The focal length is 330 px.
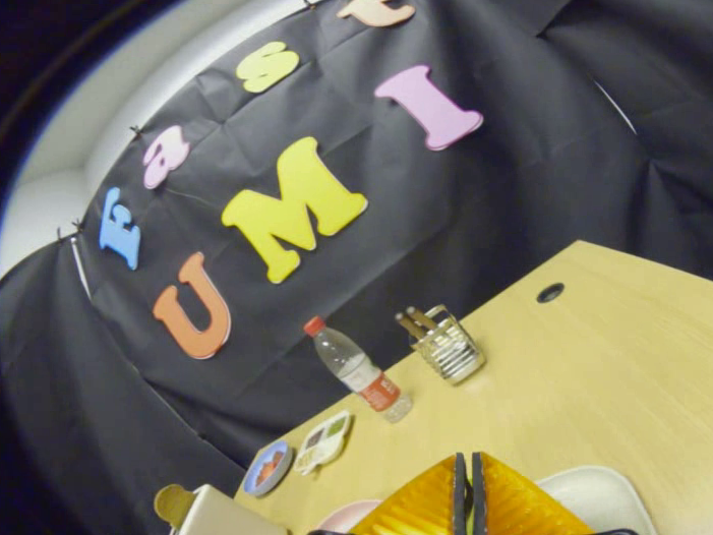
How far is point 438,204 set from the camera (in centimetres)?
80.0

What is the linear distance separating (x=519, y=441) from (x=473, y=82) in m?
0.92

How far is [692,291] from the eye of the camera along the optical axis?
23.4 centimetres

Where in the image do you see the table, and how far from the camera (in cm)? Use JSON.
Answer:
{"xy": [688, 367], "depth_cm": 16.5}

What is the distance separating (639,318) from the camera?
0.28m

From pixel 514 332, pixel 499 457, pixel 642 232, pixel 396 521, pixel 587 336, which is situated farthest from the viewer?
pixel 642 232

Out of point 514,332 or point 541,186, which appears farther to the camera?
point 541,186

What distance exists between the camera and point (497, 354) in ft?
1.52

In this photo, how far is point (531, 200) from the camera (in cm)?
74.2

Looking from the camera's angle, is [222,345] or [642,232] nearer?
[642,232]

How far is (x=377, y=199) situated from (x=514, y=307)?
0.47 metres

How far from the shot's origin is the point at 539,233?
2.467 feet

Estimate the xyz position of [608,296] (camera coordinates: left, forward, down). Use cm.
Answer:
(-35.9, 37.0, 4.0)

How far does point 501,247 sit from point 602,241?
282 mm

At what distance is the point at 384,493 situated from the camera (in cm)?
33.7

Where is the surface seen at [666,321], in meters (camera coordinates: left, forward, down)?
(-0.335, 0.236, 0.060)

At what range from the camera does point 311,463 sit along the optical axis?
53.9cm

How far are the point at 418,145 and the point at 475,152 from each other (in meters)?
0.15
